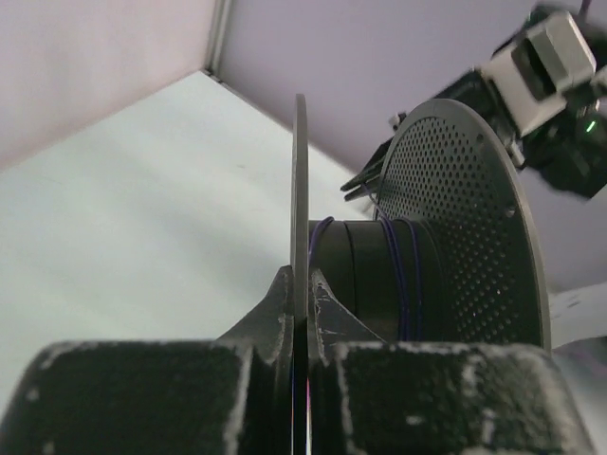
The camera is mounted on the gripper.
Q1. What's the distance to the spot at (x=147, y=320) from the camera position?
A1. 48.6 cm

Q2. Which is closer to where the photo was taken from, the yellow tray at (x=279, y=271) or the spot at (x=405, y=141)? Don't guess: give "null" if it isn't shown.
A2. null

